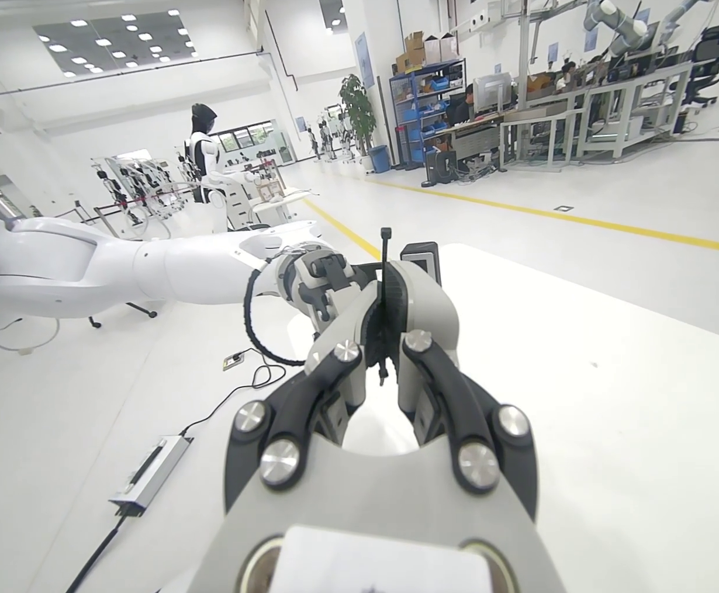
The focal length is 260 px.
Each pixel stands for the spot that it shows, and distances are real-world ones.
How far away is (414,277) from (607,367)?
1.524 ft

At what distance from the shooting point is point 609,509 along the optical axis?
0.267 metres

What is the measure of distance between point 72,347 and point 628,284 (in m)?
4.088

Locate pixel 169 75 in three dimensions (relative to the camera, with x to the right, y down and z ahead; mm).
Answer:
(-4024, -4747, 5610)

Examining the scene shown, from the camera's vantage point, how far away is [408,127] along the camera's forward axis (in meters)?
4.635

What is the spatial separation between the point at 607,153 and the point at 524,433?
4643 millimetres

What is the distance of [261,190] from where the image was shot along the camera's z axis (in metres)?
2.795

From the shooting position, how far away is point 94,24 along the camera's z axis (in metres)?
5.036

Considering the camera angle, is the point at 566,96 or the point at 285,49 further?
the point at 285,49

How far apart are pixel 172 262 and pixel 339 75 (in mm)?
7781

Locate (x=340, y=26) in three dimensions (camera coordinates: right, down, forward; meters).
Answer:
(-0.416, -6.151, 5.559)

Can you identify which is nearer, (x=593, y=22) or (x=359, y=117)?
(x=593, y=22)

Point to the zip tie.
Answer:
(386,246)

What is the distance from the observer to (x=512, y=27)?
3662 mm

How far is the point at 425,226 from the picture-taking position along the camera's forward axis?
8.652ft

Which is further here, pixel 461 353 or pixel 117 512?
pixel 117 512

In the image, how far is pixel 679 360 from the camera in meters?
0.352

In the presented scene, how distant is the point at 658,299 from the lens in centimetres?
119.1
